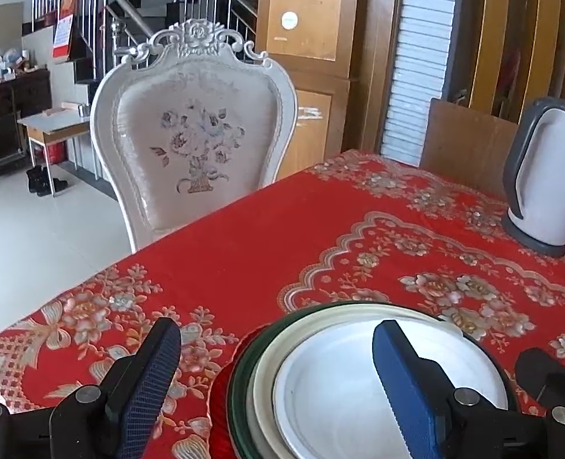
[INFO] the kettle at pixel (554, 177) distance from viewpoint (m): 0.437
[INFO] pixel (156, 277) distance from viewpoint (m): 0.360
[INFO] pixel (43, 175) distance from viewpoint (m): 2.105
[INFO] pixel (129, 407) distance from viewpoint (m): 0.069
[INFO] pixel (268, 119) distance from viewpoint (m): 0.837
